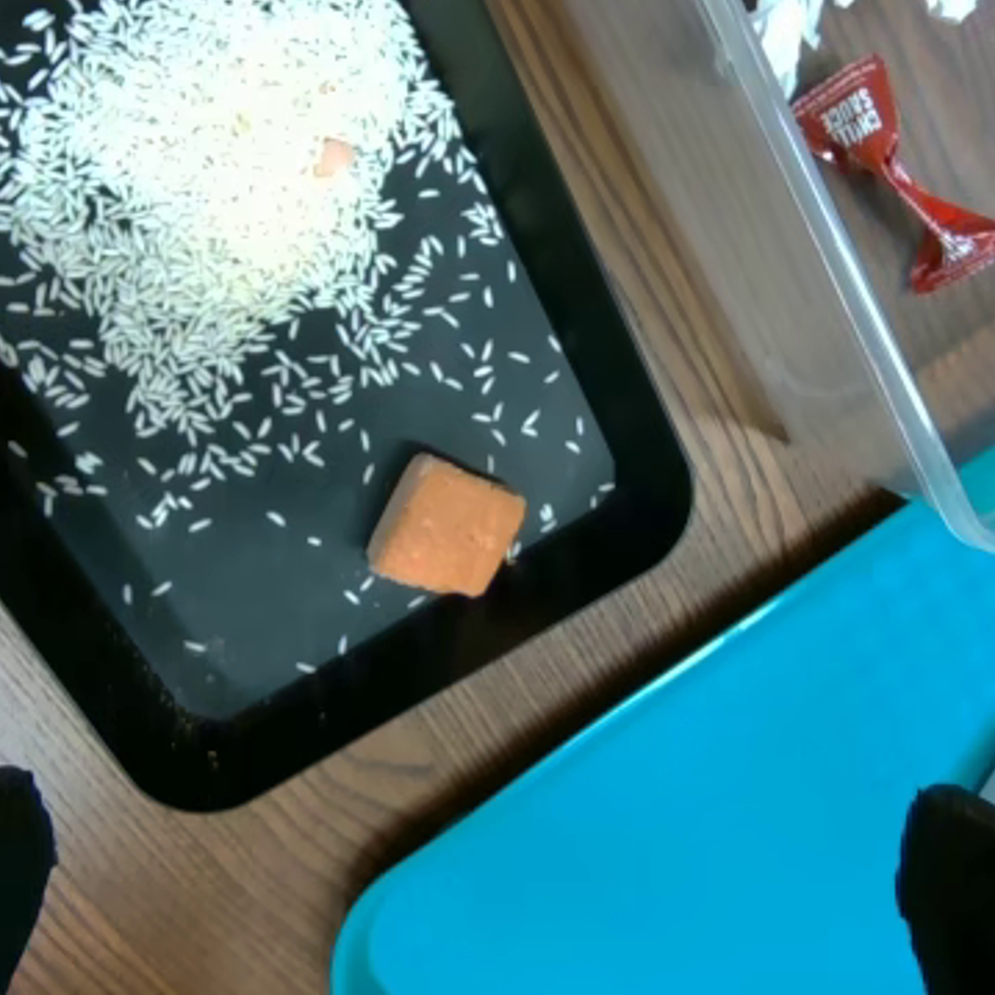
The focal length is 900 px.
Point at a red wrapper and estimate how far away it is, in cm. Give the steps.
Pixel: (846, 112)
Edges: (835, 79), (975, 272)
Apparent span = √((975 - 835)² + (272 - 79)²) = 238 px
Physical span ≈ 7.9 cm
Depth = focal length · physical span / apparent span = 900 · 7.9 / 238 = 29.9 cm
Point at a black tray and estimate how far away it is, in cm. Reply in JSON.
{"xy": [231, 674], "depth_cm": 29.3}
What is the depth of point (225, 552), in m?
0.283
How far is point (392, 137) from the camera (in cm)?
26.7
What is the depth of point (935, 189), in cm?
31.2
